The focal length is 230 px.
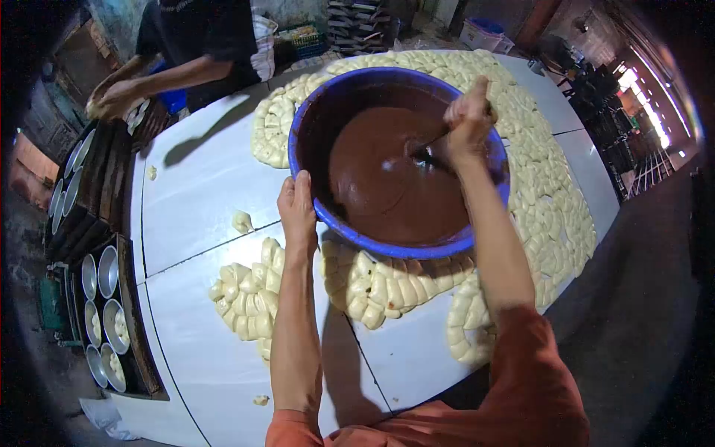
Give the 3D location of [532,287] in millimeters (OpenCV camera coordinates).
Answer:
(239, 85, 237)

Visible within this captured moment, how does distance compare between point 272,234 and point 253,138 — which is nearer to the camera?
point 272,234

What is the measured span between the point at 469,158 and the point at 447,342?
367mm

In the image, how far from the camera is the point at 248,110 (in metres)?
0.544

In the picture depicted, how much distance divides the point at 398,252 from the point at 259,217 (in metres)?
0.320

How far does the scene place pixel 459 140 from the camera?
0.269 metres

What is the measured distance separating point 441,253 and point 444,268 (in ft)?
0.494

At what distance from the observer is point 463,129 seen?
0.848 feet

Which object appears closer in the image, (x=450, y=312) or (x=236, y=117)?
(x=450, y=312)

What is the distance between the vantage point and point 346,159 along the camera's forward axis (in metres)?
0.468

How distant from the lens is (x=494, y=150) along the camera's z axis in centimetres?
39.5

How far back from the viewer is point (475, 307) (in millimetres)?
431

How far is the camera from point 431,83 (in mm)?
451

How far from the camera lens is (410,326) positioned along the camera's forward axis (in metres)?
0.426

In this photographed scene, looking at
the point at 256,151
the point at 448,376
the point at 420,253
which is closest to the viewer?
the point at 420,253

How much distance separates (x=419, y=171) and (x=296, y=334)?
0.398 meters

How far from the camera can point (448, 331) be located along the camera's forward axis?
421mm

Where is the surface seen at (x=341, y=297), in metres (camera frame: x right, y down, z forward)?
(-0.031, 0.138, 0.422)

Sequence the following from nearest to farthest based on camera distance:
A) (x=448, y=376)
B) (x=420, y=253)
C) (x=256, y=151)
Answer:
(x=420, y=253) < (x=448, y=376) < (x=256, y=151)

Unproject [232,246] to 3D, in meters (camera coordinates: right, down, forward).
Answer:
(-0.277, 0.048, 0.452)

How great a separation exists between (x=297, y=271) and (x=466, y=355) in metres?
0.405

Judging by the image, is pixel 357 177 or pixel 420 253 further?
pixel 357 177

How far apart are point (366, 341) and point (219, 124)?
27.14 inches
